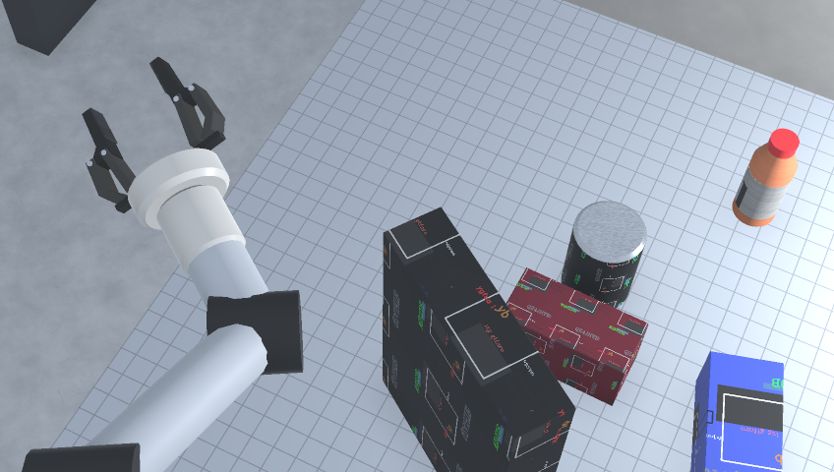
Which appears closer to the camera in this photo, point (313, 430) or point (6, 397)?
point (313, 430)

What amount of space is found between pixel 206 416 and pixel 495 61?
77.5cm

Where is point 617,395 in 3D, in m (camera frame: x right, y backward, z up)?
(0.203, -1.268, -0.162)

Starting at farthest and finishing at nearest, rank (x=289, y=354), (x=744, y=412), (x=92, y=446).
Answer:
(x=744, y=412), (x=289, y=354), (x=92, y=446)

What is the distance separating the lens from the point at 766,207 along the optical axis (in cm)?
135.9

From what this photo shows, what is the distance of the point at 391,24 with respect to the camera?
1.54 metres

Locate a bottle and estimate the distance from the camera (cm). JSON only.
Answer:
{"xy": [767, 179], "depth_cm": 131.8}

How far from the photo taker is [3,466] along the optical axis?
85.32 inches

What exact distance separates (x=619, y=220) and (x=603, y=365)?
150mm

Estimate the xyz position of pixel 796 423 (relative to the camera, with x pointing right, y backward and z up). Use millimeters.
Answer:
(383, -1263, -189)

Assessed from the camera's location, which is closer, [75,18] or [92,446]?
[92,446]

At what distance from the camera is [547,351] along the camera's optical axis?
1.25 m

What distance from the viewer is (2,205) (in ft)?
8.07

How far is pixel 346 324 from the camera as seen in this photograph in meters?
1.31

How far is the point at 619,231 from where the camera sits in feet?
4.11

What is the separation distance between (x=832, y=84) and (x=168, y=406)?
104.8cm

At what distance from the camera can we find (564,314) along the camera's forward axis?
1.24 metres

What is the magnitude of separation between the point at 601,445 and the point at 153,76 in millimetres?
1676

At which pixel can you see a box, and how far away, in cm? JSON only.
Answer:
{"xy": [577, 334], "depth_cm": 122.7}
